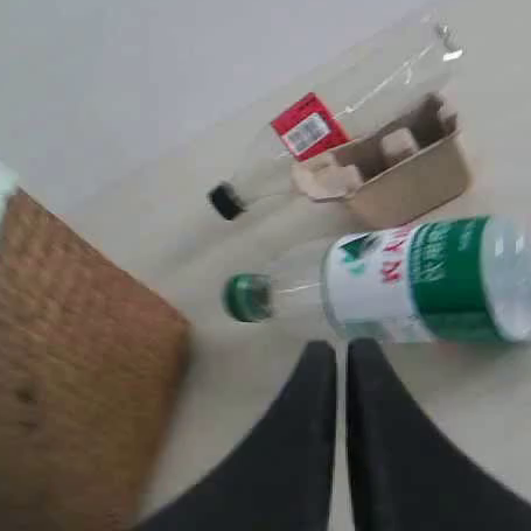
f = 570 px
<question>Which would survive longer if the image were gradually cropped from the left: the green-label bottle located at (439, 279) or the red-label bottle located at (312, 134)?</question>
<answer>the green-label bottle</answer>
<question>If the green-label bottle located at (439, 279) drifted to the left in the image and the red-label bottle located at (312, 134) didn't move, would the two get closer horizontally?</question>
<answer>yes</answer>
<question>If the robot collected items in top-down order as shown in the photo, which of the red-label bottle located at (312, 134) or the green-label bottle located at (439, 279) would be collected later?</question>
<answer>the green-label bottle</answer>
